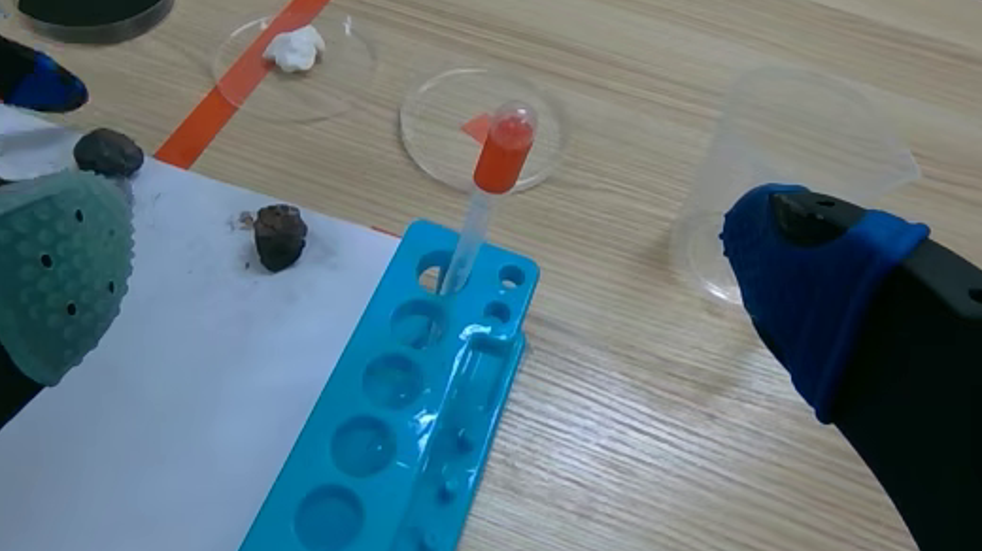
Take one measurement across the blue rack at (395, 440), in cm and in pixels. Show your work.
True size ~ 5.7 cm
Edge pixels: (307, 424), (467, 508)
Size in pixels = sqrt((467 - 307)**2 + (508 - 424)**2) = 181 px
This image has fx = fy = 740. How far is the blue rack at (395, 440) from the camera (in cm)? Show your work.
Depth = focal length * true size / size in pixels = 740 * 5.7 / 181 = 23.3 cm
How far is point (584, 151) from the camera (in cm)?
40.8
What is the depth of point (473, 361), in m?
0.24
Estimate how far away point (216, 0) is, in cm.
44.8
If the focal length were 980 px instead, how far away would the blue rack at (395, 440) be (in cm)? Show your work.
Depth = focal length * true size / size in pixels = 980 * 5.7 / 181 = 30.9 cm
